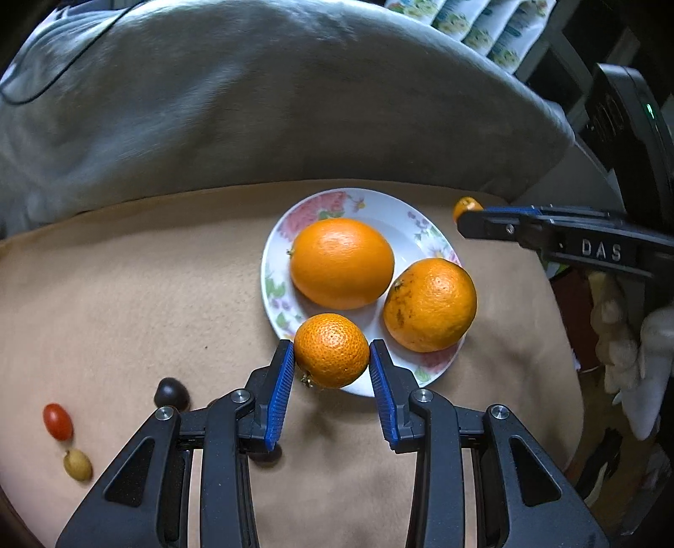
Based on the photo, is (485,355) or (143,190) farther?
(485,355)

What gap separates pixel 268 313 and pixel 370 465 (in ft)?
0.455

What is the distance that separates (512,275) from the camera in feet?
0.947

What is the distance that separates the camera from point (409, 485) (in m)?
0.155

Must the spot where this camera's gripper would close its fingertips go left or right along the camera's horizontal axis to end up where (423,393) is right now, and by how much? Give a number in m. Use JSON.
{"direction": "right", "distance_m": 0.030}

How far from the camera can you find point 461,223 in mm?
148

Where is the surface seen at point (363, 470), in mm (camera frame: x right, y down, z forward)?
(24, 144, 157)

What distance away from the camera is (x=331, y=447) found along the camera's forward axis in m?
0.162

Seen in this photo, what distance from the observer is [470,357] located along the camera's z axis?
0.725 feet

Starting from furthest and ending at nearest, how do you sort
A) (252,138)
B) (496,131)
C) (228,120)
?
(496,131) → (252,138) → (228,120)

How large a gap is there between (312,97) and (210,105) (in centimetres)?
7.2

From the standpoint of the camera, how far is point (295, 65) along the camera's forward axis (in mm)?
125

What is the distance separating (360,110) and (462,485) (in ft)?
0.751

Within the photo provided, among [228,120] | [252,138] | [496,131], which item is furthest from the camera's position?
[496,131]

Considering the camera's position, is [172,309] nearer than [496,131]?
Yes

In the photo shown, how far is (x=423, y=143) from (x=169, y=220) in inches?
10.14

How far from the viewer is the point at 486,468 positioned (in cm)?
4.8

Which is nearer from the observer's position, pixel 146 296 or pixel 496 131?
pixel 146 296

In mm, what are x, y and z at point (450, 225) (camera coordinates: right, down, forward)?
(141, -65, 283)

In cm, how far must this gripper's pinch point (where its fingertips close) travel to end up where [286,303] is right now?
6.2

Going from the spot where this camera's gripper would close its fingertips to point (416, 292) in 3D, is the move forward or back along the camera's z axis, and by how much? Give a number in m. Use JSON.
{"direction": "forward", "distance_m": 0.037}

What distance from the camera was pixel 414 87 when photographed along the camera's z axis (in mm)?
162

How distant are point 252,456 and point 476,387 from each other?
206mm

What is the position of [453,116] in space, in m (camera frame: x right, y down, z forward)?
(0.119, -0.159, 0.196)

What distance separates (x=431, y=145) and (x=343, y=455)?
294 millimetres

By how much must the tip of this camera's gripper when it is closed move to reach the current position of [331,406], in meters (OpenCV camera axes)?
(0.000, 0.059, 0.046)

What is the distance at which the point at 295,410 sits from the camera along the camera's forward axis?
16.9 centimetres
